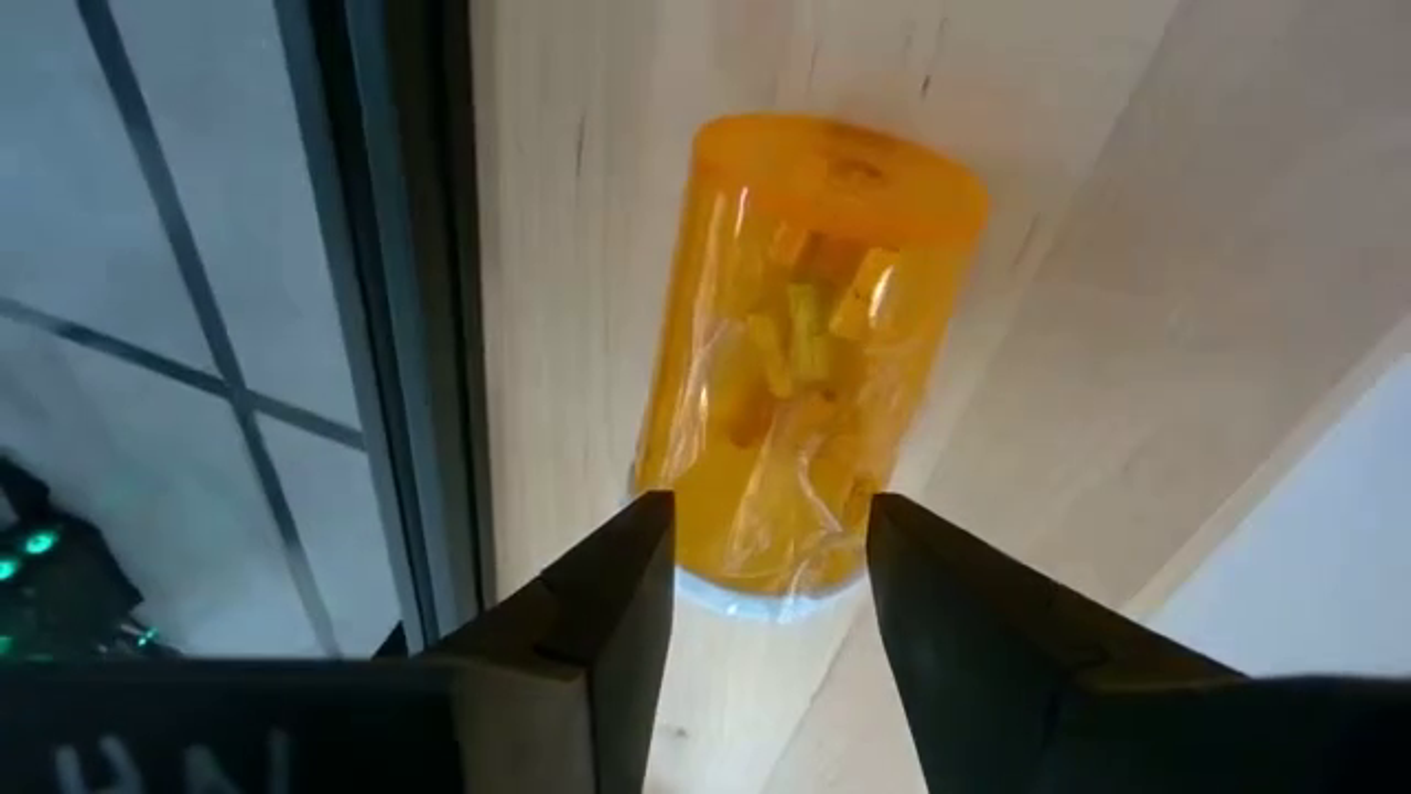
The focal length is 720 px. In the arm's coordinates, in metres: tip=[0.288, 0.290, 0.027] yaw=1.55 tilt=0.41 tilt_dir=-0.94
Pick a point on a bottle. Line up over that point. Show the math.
Bottle: pixel (805, 351)
Where the gripper would land: (787, 503)
Offset right in the image: about 0.001 m
Offset up in the image: about 0.024 m
Image right, in the arm's axes = (cos(yaw), sin(yaw)) = (cos(1.55), sin(1.55)) = (0.021, 1.000)
Image up, in the arm's axes = (-sin(yaw), cos(yaw)) = (-1.000, 0.021)
Move = offset right * image right + offset up * image up = 0.001 * (0.021, 1.000) + 0.024 * (-1.000, 0.021) = (-0.024, 0.002) m
Goal = tip + move = (0.288, 0.290) + (-0.024, 0.002) = (0.264, 0.292) m
Distance to move = sqrt((-0.024)^2 + 0.002^2) = 0.024 m
Lined up before the move (within 0.02 m)? 0.024 >= 0.02, so no
